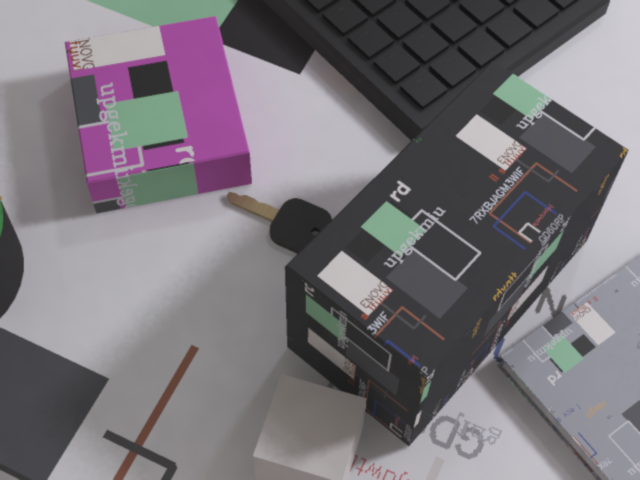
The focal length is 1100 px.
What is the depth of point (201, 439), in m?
0.451
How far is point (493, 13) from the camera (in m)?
0.542
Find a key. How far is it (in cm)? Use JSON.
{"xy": [286, 219], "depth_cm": 49.9}
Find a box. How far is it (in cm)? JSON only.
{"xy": [157, 114], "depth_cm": 49.7}
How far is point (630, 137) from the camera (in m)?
0.527
